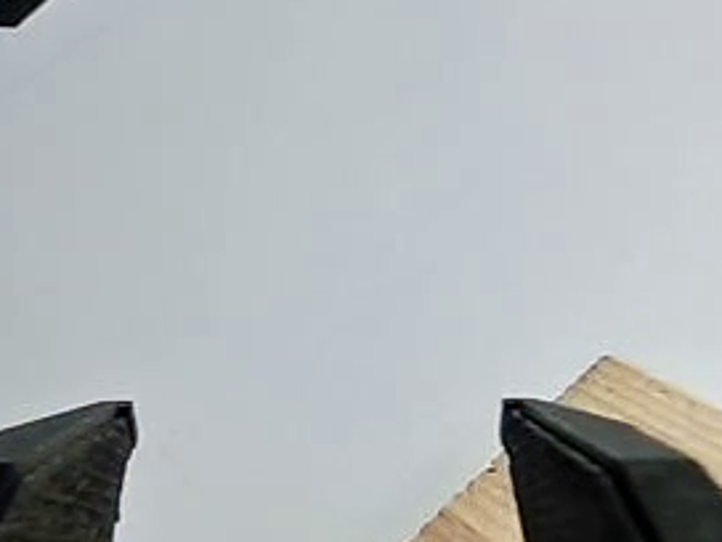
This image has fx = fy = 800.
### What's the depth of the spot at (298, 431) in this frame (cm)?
22.4 cm.

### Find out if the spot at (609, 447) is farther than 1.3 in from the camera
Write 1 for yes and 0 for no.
1

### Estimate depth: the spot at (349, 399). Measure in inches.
9.0 in.

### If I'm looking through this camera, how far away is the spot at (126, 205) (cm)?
33.2 cm.

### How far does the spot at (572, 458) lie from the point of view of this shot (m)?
0.079 m.

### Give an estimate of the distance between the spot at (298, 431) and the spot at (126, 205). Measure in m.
0.153 m.

